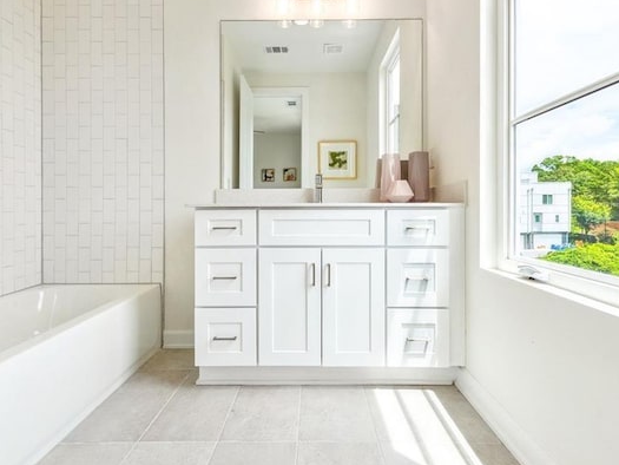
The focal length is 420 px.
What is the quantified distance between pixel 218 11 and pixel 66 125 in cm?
114

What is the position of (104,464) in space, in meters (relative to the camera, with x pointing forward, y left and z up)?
(1.38, 0.66, -0.75)

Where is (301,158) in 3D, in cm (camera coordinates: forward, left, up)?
(246, 5, 43)

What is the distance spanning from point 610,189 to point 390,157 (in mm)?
1289

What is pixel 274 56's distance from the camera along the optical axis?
2.48 meters

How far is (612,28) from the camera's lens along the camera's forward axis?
1043mm

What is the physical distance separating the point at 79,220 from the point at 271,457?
1.91m

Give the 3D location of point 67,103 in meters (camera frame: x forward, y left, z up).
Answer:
(2.54, 1.45, 0.78)

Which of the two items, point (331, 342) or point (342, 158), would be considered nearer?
point (331, 342)

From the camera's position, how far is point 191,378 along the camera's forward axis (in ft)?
6.83

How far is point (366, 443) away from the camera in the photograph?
148 centimetres

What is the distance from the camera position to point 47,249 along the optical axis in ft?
8.47

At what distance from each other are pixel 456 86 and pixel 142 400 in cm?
201

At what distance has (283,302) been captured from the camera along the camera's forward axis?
1923mm

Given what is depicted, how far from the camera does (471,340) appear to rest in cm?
183

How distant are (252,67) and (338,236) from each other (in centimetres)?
124

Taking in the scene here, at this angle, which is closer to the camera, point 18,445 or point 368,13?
point 18,445

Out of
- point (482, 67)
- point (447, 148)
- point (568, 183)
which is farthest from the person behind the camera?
point (447, 148)

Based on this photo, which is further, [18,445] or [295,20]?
[295,20]

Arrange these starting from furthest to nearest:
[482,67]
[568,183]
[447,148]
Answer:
[447,148]
[482,67]
[568,183]

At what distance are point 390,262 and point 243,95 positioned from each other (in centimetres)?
136

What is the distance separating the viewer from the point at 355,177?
246 cm

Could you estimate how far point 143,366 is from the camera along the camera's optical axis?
2248 millimetres
